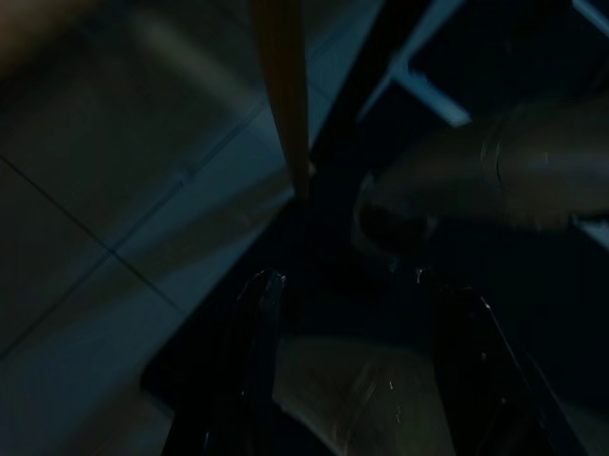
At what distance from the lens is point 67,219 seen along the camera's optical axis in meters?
0.742

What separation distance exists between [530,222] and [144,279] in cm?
65.1

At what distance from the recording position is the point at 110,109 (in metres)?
0.844

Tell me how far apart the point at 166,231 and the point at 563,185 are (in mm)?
677

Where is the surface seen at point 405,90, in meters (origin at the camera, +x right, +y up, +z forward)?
(0.266, 0.360, 1.016)

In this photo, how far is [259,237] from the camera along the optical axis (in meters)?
0.816

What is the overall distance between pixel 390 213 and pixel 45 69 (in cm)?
84.5

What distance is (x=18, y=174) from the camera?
0.766m

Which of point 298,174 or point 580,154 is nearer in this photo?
point 580,154

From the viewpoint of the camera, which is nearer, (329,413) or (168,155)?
(329,413)

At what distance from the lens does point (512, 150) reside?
299 mm

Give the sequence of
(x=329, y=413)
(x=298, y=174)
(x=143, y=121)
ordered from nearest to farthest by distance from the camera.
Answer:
(x=329, y=413), (x=298, y=174), (x=143, y=121)

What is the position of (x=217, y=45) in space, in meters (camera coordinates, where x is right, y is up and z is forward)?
(-0.203, 0.431, 0.916)

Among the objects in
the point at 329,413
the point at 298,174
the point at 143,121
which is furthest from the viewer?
the point at 143,121

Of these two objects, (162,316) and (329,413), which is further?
(162,316)

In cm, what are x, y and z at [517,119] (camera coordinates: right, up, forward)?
(17.0, 8.7, 30.7)

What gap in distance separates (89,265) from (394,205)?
1.889 feet

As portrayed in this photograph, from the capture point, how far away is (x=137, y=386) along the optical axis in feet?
2.246

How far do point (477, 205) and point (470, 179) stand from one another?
0.082ft

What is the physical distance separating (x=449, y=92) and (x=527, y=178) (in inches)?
30.27

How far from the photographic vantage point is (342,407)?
0.258 metres

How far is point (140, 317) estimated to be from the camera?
0.717 meters

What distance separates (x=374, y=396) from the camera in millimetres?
257
